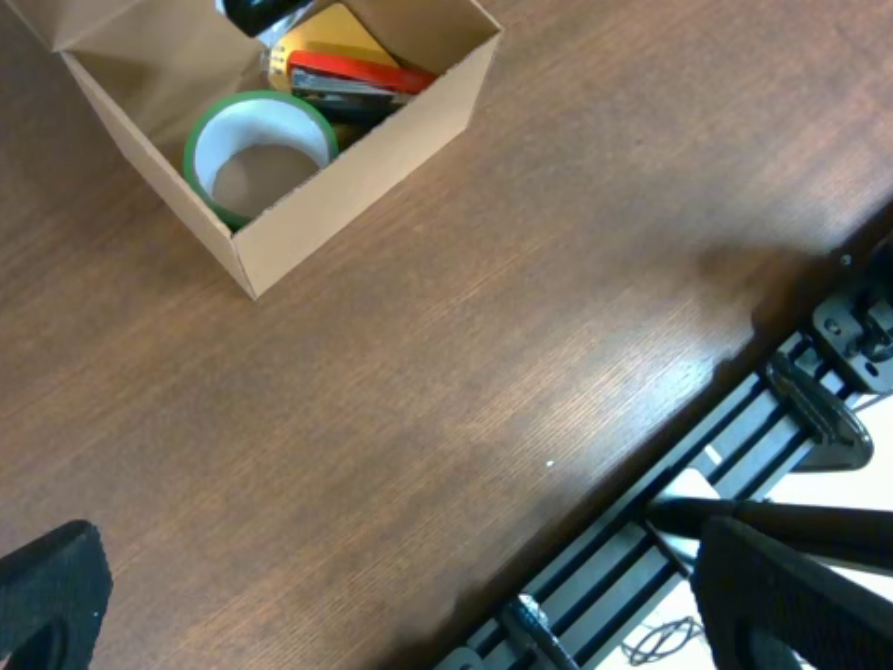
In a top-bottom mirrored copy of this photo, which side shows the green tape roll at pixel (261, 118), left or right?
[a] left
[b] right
a
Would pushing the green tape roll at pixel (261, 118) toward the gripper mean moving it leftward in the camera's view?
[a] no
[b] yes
a
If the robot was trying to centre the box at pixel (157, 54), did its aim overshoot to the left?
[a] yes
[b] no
b
